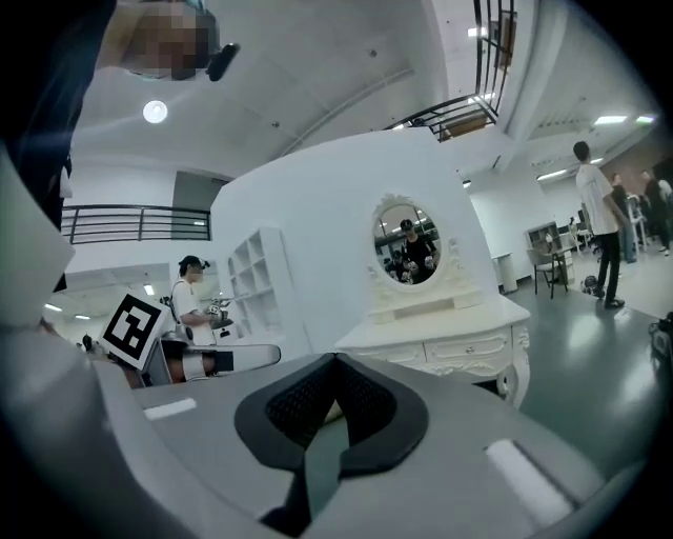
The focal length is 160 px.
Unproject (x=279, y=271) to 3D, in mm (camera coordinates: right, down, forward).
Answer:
(-575, -25, 1563)

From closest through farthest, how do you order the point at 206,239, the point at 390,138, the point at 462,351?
1. the point at 462,351
2. the point at 390,138
3. the point at 206,239

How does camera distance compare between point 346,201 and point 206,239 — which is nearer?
point 346,201

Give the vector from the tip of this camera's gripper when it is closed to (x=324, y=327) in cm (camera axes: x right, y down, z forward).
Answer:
(-9.8, 46.5, 135.1)

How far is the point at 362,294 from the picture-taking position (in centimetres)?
123.3

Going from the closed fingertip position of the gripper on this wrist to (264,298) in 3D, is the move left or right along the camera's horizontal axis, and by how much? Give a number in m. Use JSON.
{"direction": "left", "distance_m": 0.815}

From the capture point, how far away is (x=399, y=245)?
1.09 metres

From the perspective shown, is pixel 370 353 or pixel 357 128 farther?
pixel 357 128

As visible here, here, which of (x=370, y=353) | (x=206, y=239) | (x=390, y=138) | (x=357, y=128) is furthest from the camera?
(x=357, y=128)

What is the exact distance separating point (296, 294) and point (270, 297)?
263 mm

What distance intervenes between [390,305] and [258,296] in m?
1.41

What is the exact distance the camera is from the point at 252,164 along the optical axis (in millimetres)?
3932

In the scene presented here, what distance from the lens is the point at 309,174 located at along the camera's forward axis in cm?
142.3

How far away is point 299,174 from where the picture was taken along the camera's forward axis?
1.50m

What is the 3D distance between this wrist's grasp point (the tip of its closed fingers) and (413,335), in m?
0.78

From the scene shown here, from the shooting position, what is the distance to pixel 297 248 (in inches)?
61.53

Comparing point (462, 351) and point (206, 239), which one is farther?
point (206, 239)

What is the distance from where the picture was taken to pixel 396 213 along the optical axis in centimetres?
106.9

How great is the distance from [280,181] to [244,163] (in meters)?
3.59

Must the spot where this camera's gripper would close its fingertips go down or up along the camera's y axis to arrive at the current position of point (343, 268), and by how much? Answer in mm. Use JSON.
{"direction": "up", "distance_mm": 90}

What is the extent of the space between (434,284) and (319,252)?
0.98 metres

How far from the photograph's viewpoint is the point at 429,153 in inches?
34.61

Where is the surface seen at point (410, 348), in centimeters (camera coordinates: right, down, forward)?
(36.6, 36.8, 68.7)

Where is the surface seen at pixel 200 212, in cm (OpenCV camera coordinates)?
(-334.9, -152.3, 307.4)

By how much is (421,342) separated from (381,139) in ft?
4.85

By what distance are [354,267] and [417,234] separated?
534mm

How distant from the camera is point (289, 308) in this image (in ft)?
5.07
